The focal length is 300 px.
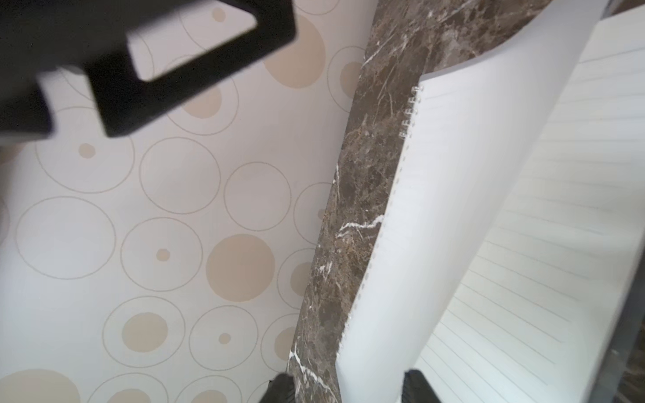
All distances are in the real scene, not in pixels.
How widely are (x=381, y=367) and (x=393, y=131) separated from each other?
0.680 ft

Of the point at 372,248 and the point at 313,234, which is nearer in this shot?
the point at 372,248

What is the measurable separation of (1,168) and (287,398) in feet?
1.65

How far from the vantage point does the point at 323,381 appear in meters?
0.32

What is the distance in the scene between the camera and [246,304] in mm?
493

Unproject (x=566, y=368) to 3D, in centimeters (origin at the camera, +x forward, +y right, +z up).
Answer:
(10.9, 9.9, -6.3)

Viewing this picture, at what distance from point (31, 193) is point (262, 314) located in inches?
13.32

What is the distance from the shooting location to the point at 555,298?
119 millimetres

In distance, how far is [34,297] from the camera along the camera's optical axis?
414 millimetres

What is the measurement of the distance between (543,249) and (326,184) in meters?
0.41

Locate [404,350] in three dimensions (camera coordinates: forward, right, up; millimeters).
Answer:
(205, 60, -101)

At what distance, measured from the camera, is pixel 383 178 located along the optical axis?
11.79 inches

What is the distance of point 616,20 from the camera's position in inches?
4.90

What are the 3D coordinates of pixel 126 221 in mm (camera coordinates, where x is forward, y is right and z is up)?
(438, -273, -28)

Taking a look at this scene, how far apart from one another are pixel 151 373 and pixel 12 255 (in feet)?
0.75

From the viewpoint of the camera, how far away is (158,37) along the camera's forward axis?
1.429 ft

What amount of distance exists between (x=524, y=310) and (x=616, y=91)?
0.10 m

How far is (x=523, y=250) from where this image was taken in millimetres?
137

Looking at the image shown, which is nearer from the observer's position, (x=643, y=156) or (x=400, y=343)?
(x=643, y=156)

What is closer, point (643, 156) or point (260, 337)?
point (643, 156)

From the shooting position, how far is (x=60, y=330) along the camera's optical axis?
0.42m

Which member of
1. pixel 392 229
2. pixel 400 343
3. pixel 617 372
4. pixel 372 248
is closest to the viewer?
pixel 617 372

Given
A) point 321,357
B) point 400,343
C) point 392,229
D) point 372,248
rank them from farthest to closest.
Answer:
point 321,357 → point 372,248 → point 392,229 → point 400,343
